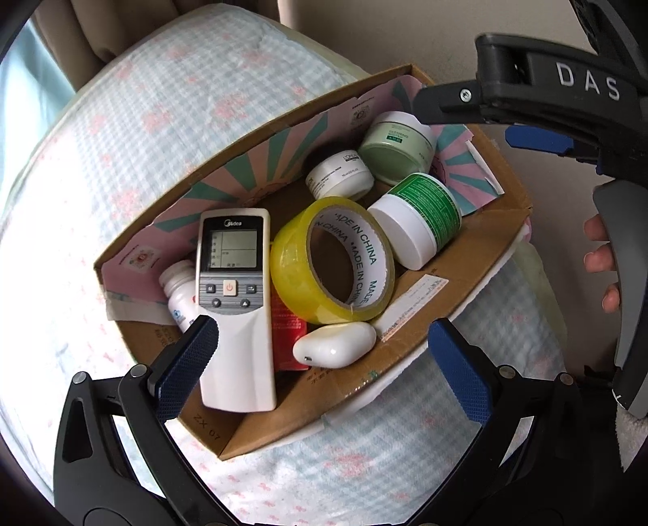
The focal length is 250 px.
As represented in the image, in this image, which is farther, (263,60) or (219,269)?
(263,60)

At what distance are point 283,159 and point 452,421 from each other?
1.085 ft

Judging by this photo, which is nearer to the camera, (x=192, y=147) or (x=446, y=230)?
(x=446, y=230)

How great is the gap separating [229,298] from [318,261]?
96 millimetres

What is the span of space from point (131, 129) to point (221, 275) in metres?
0.286

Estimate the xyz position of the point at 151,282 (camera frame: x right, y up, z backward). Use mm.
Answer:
(-155, -31, -183)

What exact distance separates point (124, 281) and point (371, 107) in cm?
25.8

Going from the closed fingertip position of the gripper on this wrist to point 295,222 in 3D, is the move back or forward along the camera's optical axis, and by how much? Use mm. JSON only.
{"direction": "forward", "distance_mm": 44}

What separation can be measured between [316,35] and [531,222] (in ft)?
2.213

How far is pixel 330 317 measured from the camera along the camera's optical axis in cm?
16.2

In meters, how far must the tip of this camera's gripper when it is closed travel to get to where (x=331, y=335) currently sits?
0.030

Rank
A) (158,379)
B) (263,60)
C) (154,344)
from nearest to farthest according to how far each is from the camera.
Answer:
(158,379), (154,344), (263,60)

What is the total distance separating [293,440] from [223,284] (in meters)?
0.119

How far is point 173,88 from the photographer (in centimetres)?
25.8

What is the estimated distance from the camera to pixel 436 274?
18.4cm

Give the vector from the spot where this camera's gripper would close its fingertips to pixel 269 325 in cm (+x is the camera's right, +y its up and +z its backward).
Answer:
(-3.9, -2.1, -3.7)

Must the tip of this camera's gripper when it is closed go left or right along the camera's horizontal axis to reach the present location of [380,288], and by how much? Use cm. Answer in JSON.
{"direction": "right", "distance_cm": 4.5}

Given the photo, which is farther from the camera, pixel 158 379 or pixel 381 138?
pixel 381 138

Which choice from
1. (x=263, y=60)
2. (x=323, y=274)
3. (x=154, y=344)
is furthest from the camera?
(x=263, y=60)

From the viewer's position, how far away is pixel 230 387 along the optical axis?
5.93 inches

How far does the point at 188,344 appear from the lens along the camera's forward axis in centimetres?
8.4

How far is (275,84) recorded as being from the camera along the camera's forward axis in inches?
10.62

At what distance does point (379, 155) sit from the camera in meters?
0.202

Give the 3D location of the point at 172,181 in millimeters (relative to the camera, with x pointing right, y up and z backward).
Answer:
(-172, 75, -239)

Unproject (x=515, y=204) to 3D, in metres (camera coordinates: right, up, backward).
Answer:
(0.165, 0.037, -0.168)

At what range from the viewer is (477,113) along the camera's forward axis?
7.2cm

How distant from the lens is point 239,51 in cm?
27.7
